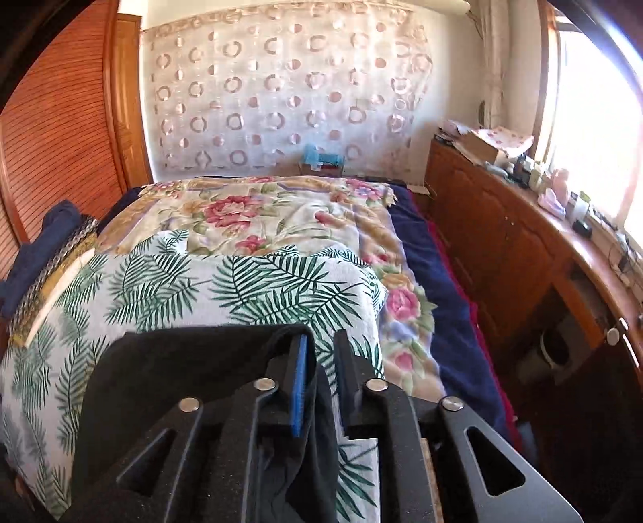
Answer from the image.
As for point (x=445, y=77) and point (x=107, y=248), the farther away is point (x=445, y=77).
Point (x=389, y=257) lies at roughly 81.9 cm from the camera.
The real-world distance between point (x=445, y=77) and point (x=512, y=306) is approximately 168.9 cm.
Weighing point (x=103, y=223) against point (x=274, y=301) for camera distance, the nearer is point (x=274, y=301).
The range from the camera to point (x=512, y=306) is 94.0 cm.
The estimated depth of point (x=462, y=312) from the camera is 63.3 cm.
